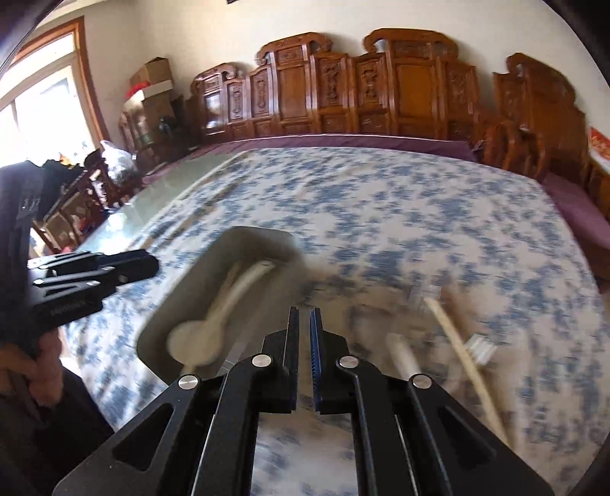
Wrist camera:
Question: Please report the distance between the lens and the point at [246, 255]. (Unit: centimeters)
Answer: approximately 33.2 cm

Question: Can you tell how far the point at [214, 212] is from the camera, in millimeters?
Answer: approximately 467 mm

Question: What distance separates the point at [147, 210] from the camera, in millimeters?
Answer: approximately 587 mm

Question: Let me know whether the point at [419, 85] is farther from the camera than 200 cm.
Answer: no

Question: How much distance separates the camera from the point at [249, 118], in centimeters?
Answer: approximately 138.2 cm

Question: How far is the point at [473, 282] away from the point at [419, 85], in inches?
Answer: approximately 45.7 in

